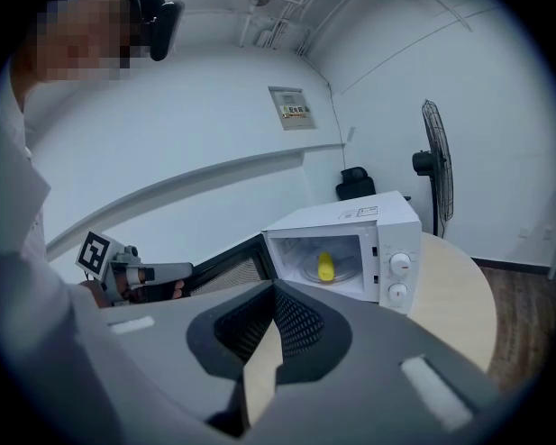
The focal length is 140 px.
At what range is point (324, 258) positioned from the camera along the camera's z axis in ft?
1.541

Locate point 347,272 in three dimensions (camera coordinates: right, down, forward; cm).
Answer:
(23.0, 16.8, 41.4)

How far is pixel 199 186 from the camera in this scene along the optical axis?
103.8 cm

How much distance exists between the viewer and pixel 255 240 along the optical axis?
43.5 centimetres

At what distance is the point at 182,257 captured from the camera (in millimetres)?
1021

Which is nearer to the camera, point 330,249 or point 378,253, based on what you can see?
point 378,253

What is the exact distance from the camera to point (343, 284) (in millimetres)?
375

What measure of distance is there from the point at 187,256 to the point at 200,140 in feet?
3.173

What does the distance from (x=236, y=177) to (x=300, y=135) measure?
75.6cm

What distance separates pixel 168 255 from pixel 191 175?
2.355ft

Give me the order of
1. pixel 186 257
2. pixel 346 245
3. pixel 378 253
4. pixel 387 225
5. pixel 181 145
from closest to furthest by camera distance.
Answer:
pixel 387 225 < pixel 378 253 < pixel 346 245 < pixel 181 145 < pixel 186 257

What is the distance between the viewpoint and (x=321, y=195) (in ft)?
4.614

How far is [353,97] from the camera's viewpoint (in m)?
1.101

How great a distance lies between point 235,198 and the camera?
116.7cm

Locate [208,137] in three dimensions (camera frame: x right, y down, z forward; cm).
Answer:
(-55.3, -67.4, 89.4)

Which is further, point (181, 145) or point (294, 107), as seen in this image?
point (294, 107)

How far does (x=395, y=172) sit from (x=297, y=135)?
1105 mm
